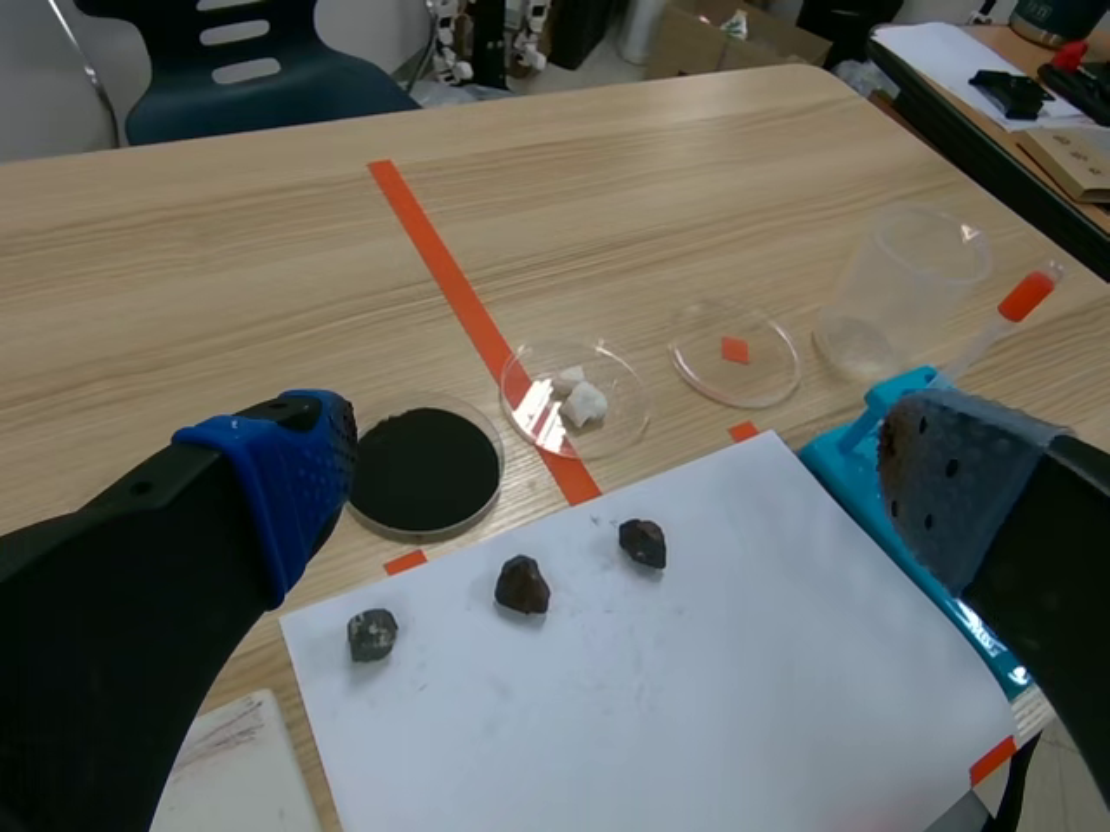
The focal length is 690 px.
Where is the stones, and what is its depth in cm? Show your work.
Location: (522, 588)
Endpoints: (517, 613), (531, 559)
Size in the image = √((531 − 517)² + (613 − 559)²) = 56 px
True size ≈ 2.6 cm
Depth = focal length × true size ÷ size in the image = 690 × 2.6 ÷ 56 = 32.0 cm
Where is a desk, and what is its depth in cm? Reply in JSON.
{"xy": [210, 260], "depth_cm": 43.5}
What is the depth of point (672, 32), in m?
2.03
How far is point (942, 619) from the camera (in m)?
0.36
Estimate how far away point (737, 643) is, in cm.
33.7
